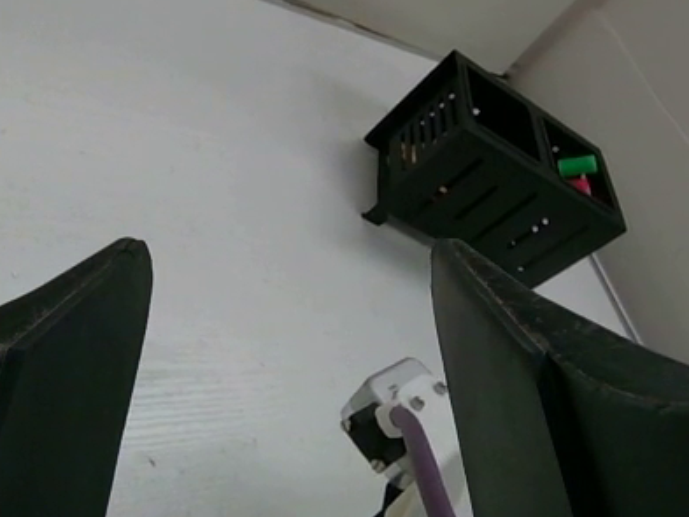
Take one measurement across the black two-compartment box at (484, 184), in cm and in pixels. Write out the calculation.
Actual span: about 21.4 cm
Edges: (387, 116), (585, 255)
Span in the image = sqrt((585 - 387)^2 + (255 - 116)^2) = 242 px
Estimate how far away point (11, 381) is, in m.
0.083
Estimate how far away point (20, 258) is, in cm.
38.6
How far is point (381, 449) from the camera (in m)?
0.263
